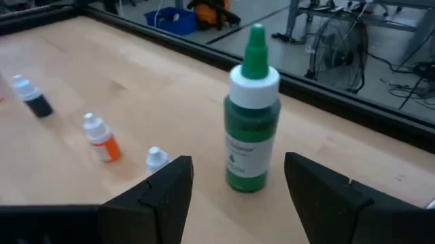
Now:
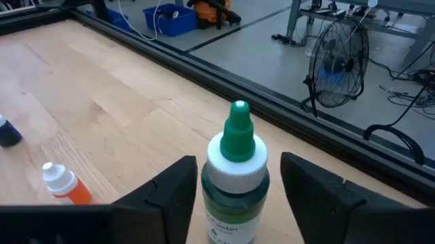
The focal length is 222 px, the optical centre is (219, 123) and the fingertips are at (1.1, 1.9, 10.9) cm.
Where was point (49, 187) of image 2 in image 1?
[89, 135]
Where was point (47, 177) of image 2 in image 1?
[88, 125]
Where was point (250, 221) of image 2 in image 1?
[264, 141]
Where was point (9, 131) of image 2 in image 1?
[45, 102]
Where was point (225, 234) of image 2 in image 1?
[241, 157]
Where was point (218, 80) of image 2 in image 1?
[227, 57]
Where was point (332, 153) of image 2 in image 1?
[340, 114]
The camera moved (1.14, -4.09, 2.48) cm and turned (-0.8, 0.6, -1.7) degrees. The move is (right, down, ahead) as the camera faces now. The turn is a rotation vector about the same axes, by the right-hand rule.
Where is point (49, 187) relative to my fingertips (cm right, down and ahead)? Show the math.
Same point in image 1: (89, 135)
Lens distortion: small
With the camera's turn undone = (89, 135) rotated by (0.8, -0.6, 1.7) degrees = (86, 128)
Parallax in y = 128 − 187 = -59 px
Pixels from centre = 128 − 123 = 5 px
Depth = (focal length × move down − pixels from centre × move ahead) / parallax = (222 × (-4.09) − 5 × 2.48) / (-59) = (-907.98 − 12.4) / (-59) = -920.38 / (-59) = 15.6 cm
Right of the camera ≈ -12.1 cm
Down from the camera ≈ 4.6 cm
From the fingertips = (right, down, depth) − fingertips = (-12.1, 4.6, 15.6) − (1.1, 1.9, 10.9) = (-13.2, 2.7, 4.7) cm
Would the fingertips close on that exact spot? no
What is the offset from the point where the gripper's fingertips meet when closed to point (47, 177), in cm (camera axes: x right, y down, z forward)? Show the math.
Same point in image 1: (88, 125)
Lens distortion: small
With the camera's turn undone = (88, 125) rotated by (0.8, -0.6, 1.7) degrees = (85, 118)
Parallax in y = 118 − 177 = -59 px
Pixels from centre = 118 − 123 = -5 px
Depth = (focal length × move down − pixels from centre × move ahead) / parallax = (222 × (-4.09) − (-5) × 2.48) / (-59) = (-907.98 − (-12.4)) / (-59) = -895.58 / (-59) = 15.2 cm
Right of the camera ≈ -12.0 cm
Down from the camera ≈ 3.7 cm
From the fingertips = (right, down, depth) − fingertips = (-12.0, 3.7, 15.2) − (1.1, 1.9, 10.9) = (-13.1, 1.8, 4.3) cm
Would the fingertips close on that exact spot? no
